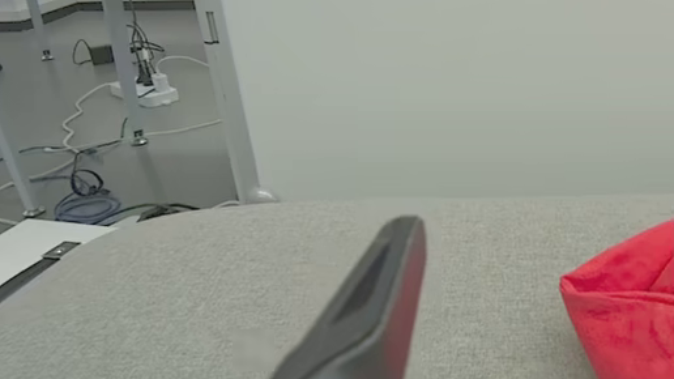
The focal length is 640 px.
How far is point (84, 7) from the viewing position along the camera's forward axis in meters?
3.531

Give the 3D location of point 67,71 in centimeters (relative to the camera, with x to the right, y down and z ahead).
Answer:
(-90.2, -41.3, 254.7)

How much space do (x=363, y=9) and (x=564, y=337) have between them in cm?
47.0

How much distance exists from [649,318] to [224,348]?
0.226 metres

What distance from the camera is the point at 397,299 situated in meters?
0.088

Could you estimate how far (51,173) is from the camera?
65.42 inches

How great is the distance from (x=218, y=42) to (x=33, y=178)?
102.3 centimetres

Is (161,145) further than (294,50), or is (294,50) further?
(161,145)

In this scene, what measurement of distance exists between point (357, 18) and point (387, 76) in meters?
0.068

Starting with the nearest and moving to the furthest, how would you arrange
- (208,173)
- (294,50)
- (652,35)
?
(652,35) → (294,50) → (208,173)

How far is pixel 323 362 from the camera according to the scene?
0.078m

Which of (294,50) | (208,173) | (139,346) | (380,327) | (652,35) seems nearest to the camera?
(380,327)

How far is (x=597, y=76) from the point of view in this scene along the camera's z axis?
0.647 metres

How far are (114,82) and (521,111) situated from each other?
6.325ft

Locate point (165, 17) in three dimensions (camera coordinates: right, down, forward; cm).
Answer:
(-75.9, -80.0, 328.3)

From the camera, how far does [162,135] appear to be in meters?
1.840

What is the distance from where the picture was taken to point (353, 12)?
698 millimetres

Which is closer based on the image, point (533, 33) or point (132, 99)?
point (533, 33)

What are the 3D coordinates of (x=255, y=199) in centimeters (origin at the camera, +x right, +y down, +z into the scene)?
(-9.3, 1.1, 83.4)

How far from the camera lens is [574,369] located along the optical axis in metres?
0.297

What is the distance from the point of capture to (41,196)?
1.547 meters

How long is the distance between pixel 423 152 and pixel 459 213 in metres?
0.283

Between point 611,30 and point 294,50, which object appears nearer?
point 611,30
